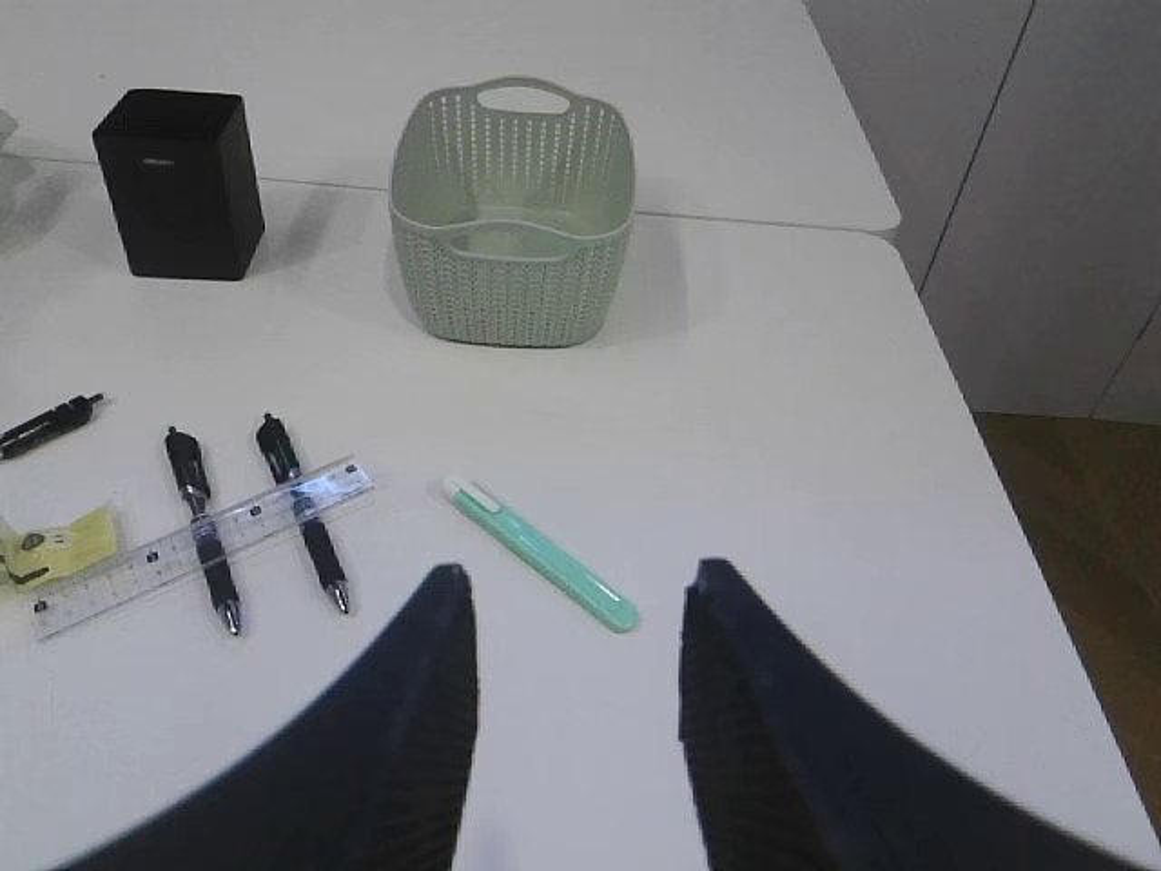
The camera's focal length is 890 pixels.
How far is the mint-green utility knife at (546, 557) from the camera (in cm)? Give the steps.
Physical size ≈ 12.7 cm
Edges: (448, 479), (634, 627)
Size in the image = sqrt((634 - 448)^2 + (627 - 479)^2) = 238 px
Depth = focal length * physical size / size in the image = 890 * 12.7 / 238 = 47.5 cm
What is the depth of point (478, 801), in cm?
36.1
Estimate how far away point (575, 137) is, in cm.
68.0
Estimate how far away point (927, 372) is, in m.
0.597
